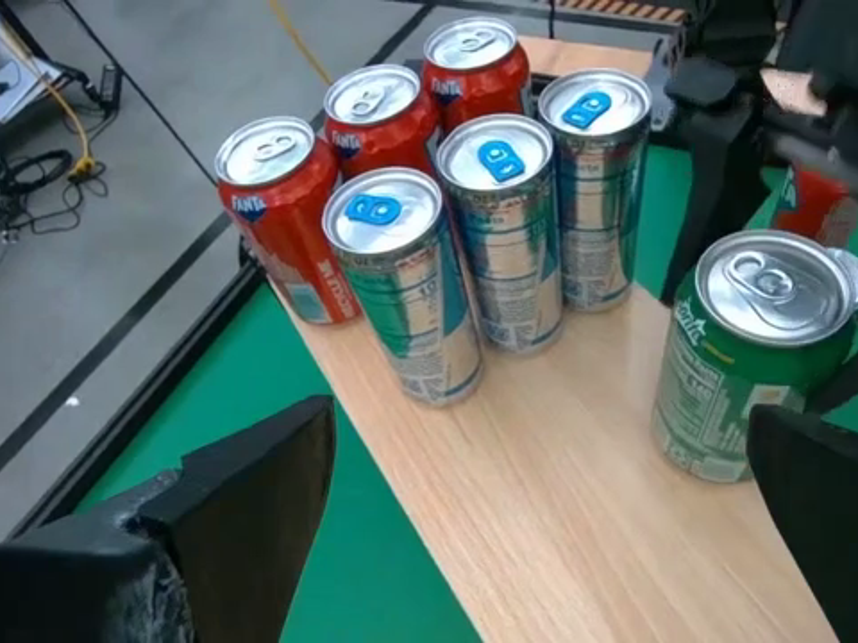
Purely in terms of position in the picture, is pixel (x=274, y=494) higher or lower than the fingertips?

Lower.

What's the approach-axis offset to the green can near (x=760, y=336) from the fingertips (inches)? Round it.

4 inches.

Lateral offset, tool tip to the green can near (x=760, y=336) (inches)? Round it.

3 inches to the right.

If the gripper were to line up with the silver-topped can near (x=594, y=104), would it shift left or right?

Right.

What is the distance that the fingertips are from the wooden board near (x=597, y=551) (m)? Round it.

0.20 meters.

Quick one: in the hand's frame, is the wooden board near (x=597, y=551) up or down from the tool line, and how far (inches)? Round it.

6 inches down.

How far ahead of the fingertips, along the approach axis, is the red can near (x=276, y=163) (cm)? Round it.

21 centimeters.

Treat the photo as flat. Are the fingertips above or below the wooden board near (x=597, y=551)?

Above.

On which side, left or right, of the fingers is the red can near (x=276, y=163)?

Left.

